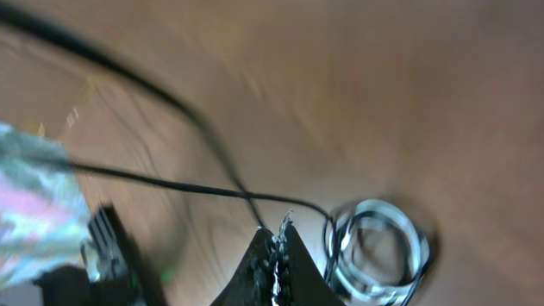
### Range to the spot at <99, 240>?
557 mm

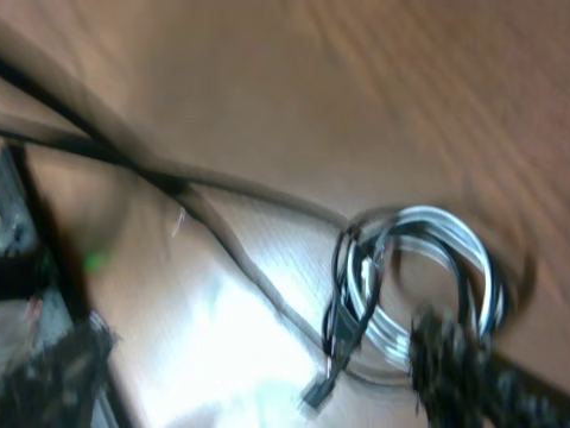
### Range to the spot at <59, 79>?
492 mm

